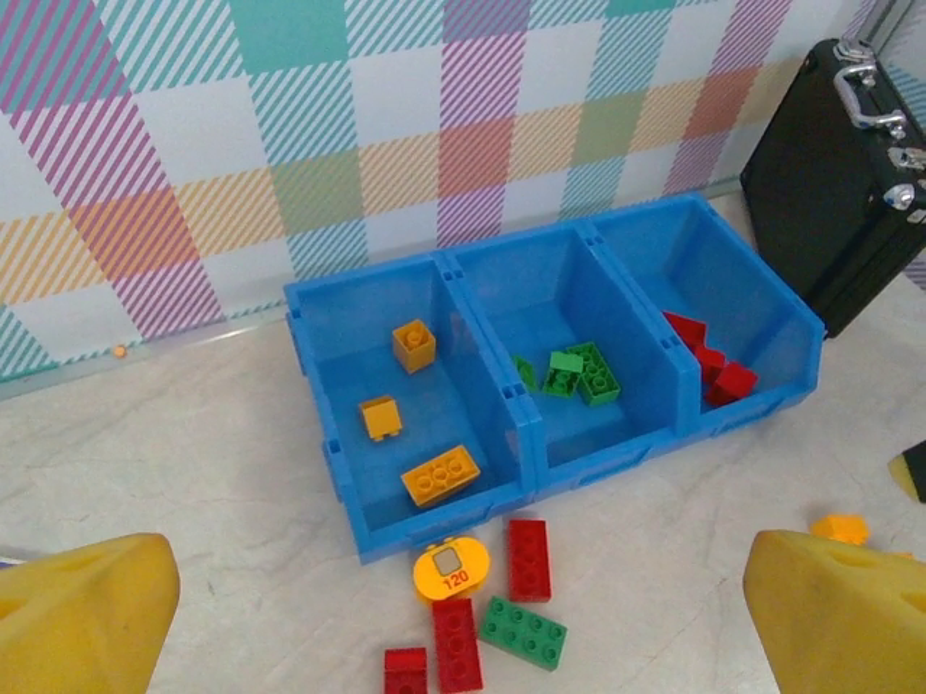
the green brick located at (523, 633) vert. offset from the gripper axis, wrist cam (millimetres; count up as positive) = -321
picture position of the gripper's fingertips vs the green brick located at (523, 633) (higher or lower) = higher
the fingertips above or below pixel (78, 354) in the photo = below
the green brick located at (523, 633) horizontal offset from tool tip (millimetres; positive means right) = 53
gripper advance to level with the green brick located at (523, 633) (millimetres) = 230
